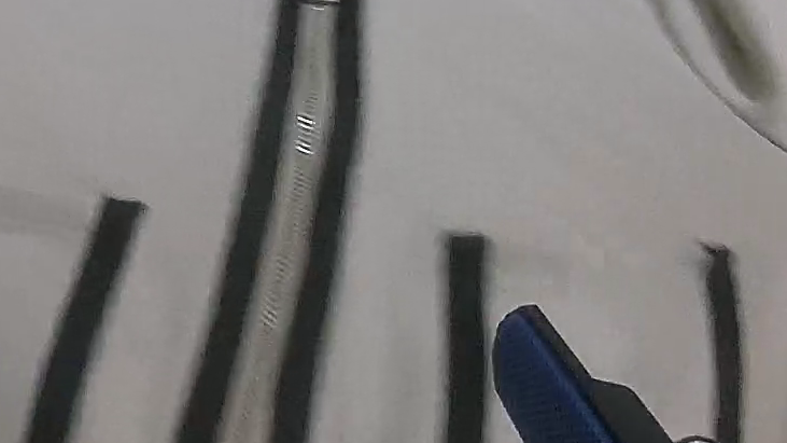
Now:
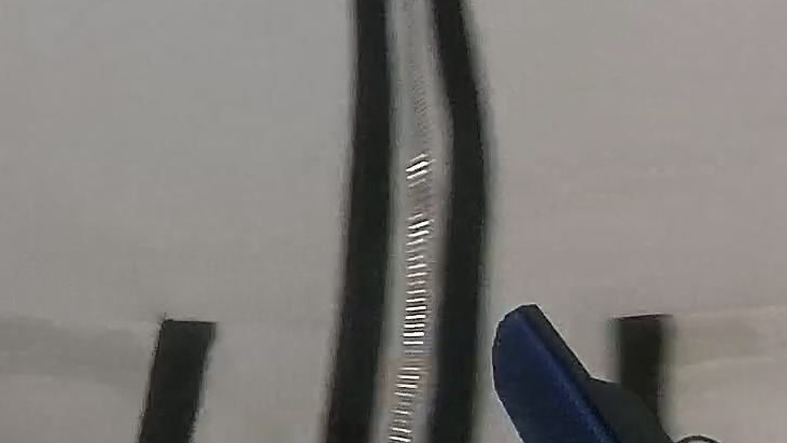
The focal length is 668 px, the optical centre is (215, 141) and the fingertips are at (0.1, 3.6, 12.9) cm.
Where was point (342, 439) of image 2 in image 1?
[231, 293]
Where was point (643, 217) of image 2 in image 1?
[480, 171]
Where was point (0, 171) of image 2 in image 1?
out of view
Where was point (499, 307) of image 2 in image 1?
[359, 216]
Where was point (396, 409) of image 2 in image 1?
[275, 275]
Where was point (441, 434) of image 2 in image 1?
[307, 297]
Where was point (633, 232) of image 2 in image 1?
[471, 180]
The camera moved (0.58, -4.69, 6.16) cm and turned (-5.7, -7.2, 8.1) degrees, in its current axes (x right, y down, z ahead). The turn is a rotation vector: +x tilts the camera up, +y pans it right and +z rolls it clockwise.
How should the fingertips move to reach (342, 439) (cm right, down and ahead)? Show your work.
Match in image 1: (231, 293)
Lens distortion: too large to triangulate
Estimated depth: about 14.4 cm
Right of the camera: about 3.0 cm
Down from the camera: about 7.0 cm
From the fingertips = (right, down, depth) - fingertips = (3.0, 7.0, 14.4) - (0.1, 3.6, 12.9) = (2.9, 3.4, 1.5) cm
Would closing now pinch that exact spot? no
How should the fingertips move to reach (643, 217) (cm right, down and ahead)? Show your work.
Match in image 1: (480, 171)
Lens distortion: too large to triangulate
Estimated depth: about 14.9 cm
Right of the camera: about 11.3 cm
Down from the camera: about 2.0 cm
From the fingertips = (right, down, depth) - fingertips = (11.3, 2.0, 14.9) - (0.1, 3.6, 12.9) = (11.2, -1.6, 2.0) cm
Would closing now pinch that exact spot? no
